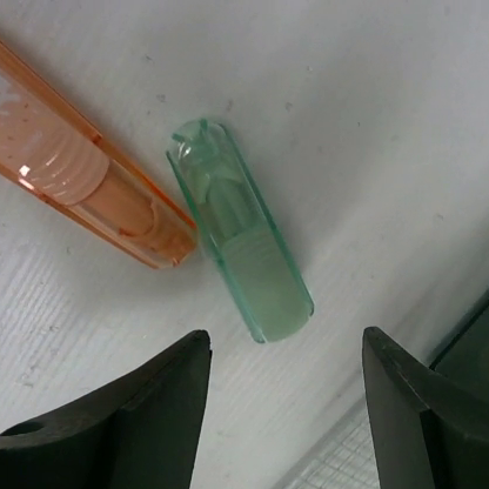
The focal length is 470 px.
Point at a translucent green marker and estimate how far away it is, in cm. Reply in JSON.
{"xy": [246, 245], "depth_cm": 16.1}
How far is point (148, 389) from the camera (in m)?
0.096
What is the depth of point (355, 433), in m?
0.242
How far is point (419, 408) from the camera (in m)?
0.084
